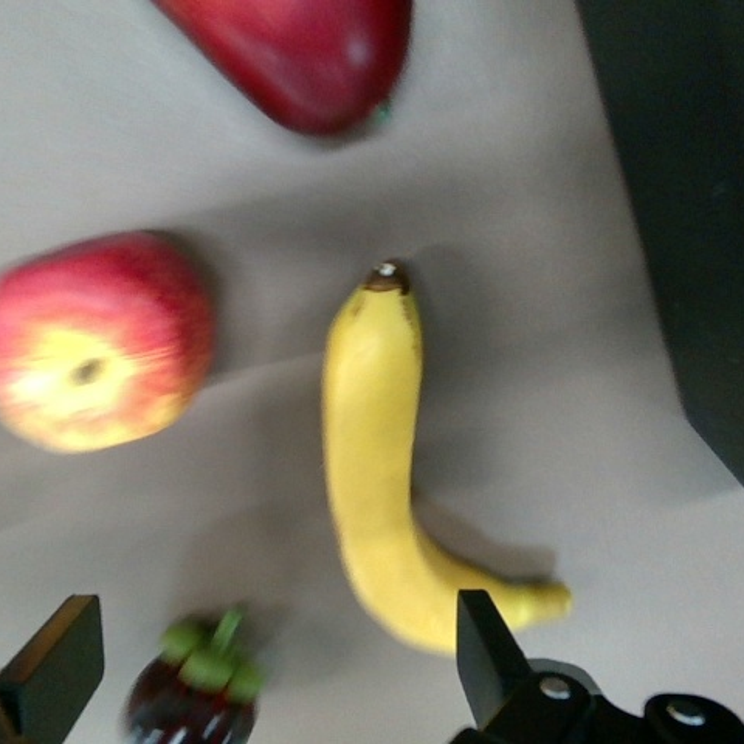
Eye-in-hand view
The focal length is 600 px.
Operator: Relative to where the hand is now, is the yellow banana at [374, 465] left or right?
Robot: right
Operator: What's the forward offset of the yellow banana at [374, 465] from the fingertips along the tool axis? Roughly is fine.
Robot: 63 millimetres
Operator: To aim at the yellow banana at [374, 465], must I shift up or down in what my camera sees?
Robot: up
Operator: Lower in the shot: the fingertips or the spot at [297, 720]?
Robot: the spot at [297, 720]
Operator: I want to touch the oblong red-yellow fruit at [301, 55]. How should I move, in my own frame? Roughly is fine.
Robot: 5 millimetres right, 146 millimetres up, 2 millimetres forward
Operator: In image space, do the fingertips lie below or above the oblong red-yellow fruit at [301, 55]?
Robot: below
